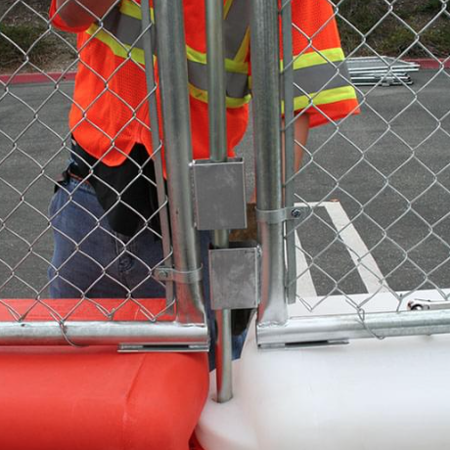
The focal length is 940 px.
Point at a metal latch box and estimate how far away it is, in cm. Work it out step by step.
Location: (219, 195)
Edges: (216, 162), (222, 229)
Apparent size = sqrt((222 - 216)^2 + (229 - 162)^2) = 67 px
True size: about 10.7 cm
Depth = focal length * true size / apparent size = 940 * 10.7 / 67 = 150.1 cm
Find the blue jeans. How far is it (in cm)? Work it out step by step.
Location: (109, 256)
Edges: (50, 215), (244, 338)
Apparent size = sqrt((244 - 50)^2 + (338 - 215)^2) = 230 px
True size: about 45.4 cm
Depth = focal length * true size / apparent size = 940 * 45.4 / 230 = 185.5 cm
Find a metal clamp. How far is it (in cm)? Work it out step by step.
Location: (281, 214)
Edges: (256, 217), (304, 212)
Apparent size = sqrt((304 - 256)^2 + (217 - 212)^2) = 48 px
True size: about 8.0 cm
Depth = focal length * true size / apparent size = 940 * 8.0 / 48 = 156.7 cm
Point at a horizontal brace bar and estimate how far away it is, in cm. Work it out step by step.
Location: (161, 348)
Edges: (118, 348), (208, 348)
Apparent size = 208 - 118 = 90 px
True size: about 15.6 cm
Depth = focal length * true size / apparent size = 940 * 15.6 / 90 = 162.9 cm
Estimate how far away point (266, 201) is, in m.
1.553
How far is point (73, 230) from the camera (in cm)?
187.9
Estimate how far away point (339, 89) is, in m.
1.684
